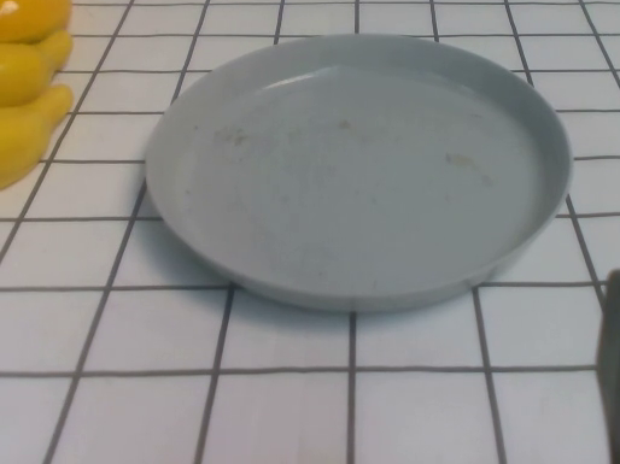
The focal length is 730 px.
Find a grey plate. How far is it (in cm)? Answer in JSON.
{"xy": [361, 169], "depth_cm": 35.5}
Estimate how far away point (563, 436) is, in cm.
25.2
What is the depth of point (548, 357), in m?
0.28
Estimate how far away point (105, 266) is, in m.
0.31
